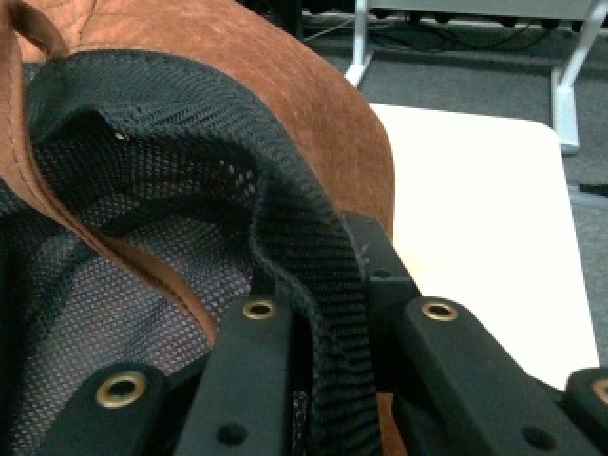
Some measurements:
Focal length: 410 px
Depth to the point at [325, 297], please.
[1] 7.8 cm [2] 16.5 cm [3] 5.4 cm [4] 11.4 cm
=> 1
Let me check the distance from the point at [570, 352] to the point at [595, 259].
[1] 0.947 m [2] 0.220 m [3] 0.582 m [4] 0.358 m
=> 1
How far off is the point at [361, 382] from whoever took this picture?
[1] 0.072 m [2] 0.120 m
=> 1
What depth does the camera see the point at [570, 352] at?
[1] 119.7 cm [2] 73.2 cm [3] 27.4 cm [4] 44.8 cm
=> 3
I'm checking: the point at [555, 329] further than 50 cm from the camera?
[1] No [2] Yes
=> 1
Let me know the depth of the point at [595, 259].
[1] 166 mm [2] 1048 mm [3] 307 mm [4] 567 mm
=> 2
